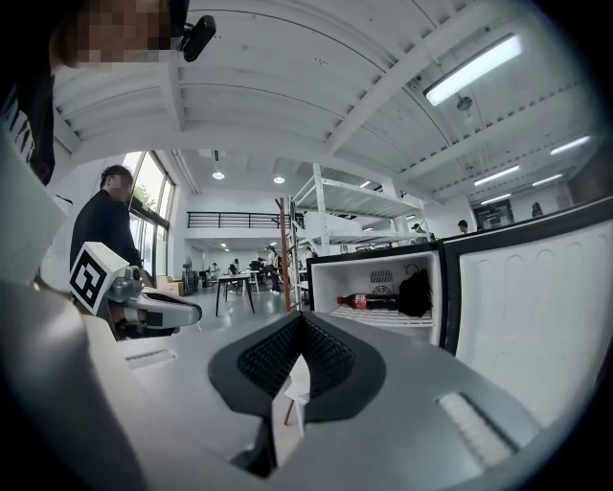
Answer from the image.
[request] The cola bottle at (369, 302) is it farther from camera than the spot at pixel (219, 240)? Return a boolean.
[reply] false
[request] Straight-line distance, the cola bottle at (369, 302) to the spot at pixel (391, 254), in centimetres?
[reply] Best guess: 24.3 centimetres.
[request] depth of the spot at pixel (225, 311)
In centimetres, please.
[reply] 264.1 centimetres, roughly.
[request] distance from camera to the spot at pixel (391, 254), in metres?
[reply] Close to 0.345 metres.
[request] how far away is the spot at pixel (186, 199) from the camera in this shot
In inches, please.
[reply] Around 217.1 inches.
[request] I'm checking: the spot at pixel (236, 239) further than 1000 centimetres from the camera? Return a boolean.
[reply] false
